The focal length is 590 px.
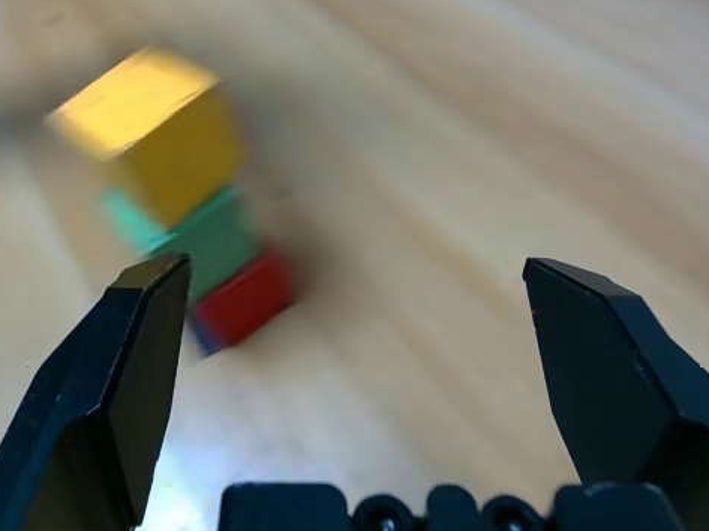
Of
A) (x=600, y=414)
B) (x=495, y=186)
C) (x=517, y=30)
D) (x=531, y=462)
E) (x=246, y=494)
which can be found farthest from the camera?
(x=517, y=30)

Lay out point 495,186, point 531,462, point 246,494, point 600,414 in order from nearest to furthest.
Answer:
point 246,494 < point 600,414 < point 531,462 < point 495,186

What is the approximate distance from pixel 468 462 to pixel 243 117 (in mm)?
238

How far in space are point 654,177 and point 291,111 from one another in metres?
0.200

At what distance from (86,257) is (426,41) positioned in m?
0.249

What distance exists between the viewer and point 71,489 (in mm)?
76

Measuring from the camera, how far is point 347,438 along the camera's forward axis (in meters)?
0.238

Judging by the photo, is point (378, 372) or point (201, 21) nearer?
point (378, 372)

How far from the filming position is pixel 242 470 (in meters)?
0.234

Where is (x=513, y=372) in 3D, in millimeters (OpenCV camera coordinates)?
(63, 43, 244)

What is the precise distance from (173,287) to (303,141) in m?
0.239

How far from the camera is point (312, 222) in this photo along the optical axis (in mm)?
304

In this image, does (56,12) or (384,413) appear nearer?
(384,413)

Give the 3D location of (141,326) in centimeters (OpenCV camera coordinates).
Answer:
(-3.5, 1.0, 9.4)

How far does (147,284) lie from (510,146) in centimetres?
25.7

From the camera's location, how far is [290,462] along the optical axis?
0.234 metres

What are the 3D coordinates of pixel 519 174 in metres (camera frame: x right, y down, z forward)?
(0.084, -0.046, 0.307)

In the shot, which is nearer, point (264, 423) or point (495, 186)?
point (264, 423)

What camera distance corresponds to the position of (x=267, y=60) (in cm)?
39.0

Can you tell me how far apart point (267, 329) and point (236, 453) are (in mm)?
58

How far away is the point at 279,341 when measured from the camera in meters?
0.267

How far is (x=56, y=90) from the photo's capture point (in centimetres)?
39.2

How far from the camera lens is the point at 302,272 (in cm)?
28.7
